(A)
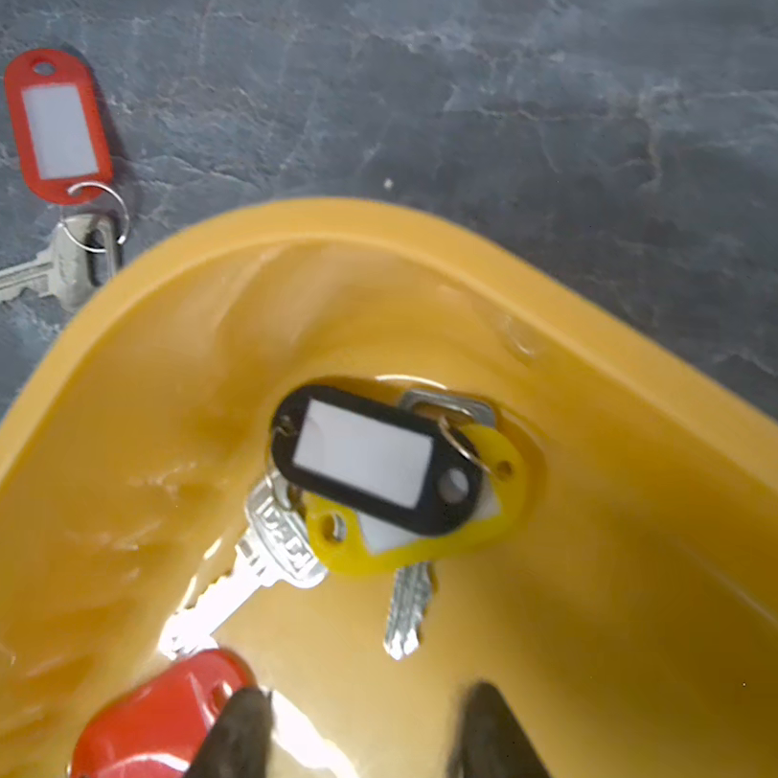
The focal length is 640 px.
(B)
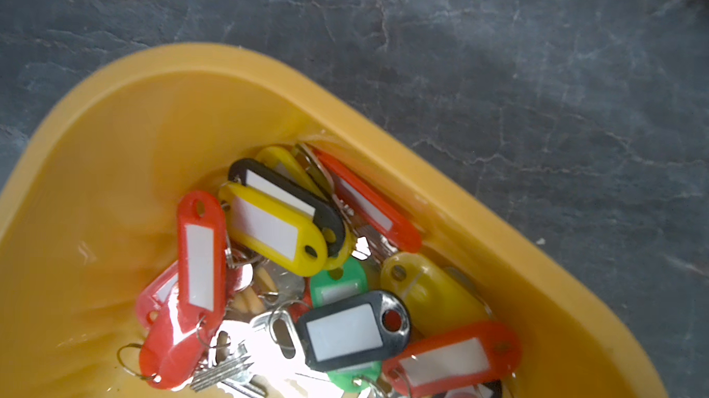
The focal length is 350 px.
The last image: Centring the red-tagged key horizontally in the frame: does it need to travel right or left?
left
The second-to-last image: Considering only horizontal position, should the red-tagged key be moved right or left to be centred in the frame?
right
